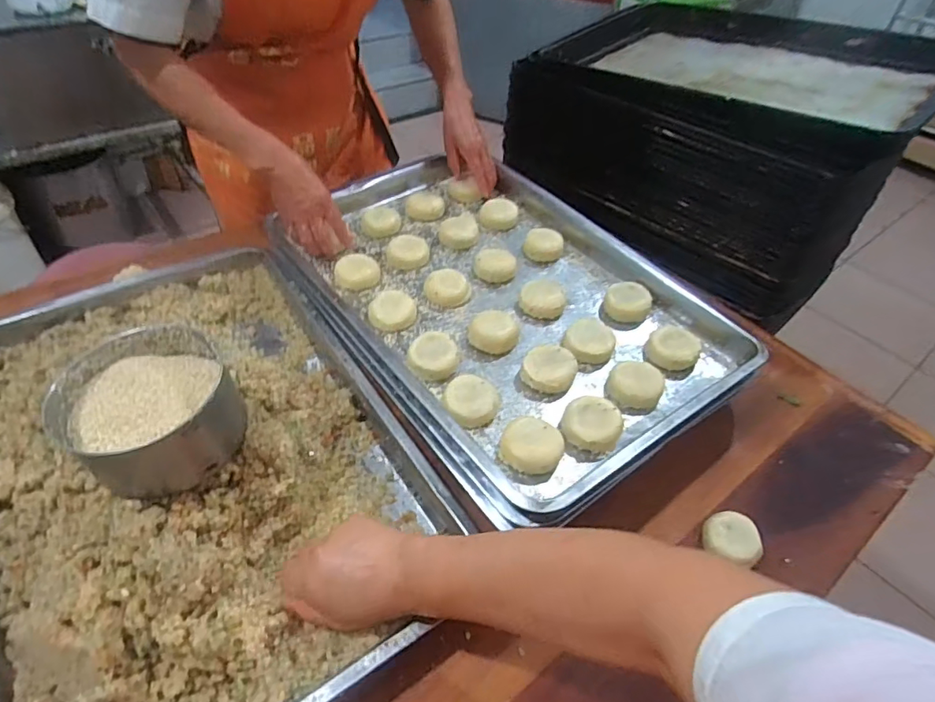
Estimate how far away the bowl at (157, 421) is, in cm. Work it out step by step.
Opposite edges: (57, 446), (211, 343)
True size ≈ 16.7 cm
Apparent size = √((211 − 57)² + (446 − 343)²) = 185 px
Focal length ≈ 530 px
Distance = focal length × true size ÷ apparent size = 530 × 16.7 ÷ 185 = 47.8 cm
